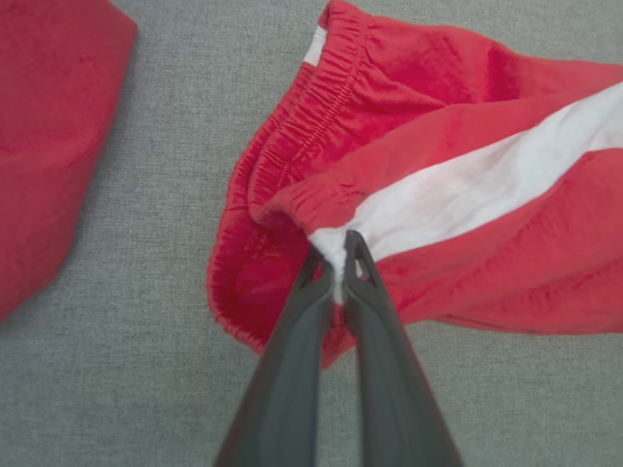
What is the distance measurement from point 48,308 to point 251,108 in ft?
0.435

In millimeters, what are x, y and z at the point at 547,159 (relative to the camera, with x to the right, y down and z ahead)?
(94, -29, 118)

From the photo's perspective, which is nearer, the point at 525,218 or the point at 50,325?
the point at 525,218

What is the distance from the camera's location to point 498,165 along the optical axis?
0.395 feet

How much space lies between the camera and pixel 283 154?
142 mm

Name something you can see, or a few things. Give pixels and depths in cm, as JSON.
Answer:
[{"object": "waistband", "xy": [304, 122], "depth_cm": 14.2}]

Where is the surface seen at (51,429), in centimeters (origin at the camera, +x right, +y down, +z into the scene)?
(-11.6, 8.8, 14.3)

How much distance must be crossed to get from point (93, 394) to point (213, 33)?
187 millimetres

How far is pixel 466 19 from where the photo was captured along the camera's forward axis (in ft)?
0.593

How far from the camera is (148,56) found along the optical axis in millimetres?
162

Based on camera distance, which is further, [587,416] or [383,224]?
[587,416]

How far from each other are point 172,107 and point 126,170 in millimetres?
38

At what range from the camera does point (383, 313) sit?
71 millimetres

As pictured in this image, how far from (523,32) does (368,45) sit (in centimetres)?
12.1

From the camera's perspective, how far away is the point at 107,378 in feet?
0.476

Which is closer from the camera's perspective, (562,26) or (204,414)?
(204,414)

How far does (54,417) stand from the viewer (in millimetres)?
143

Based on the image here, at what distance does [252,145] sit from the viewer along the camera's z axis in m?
0.142
